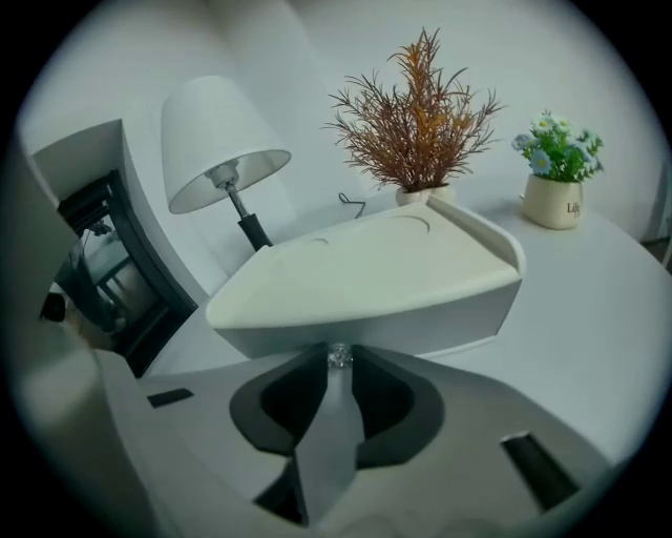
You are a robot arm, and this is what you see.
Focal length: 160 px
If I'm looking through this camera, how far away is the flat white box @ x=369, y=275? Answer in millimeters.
98 millimeters
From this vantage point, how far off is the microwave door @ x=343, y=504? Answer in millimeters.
not in this picture
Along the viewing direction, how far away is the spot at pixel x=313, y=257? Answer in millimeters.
145 millimeters
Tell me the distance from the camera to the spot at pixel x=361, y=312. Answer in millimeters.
85 millimeters
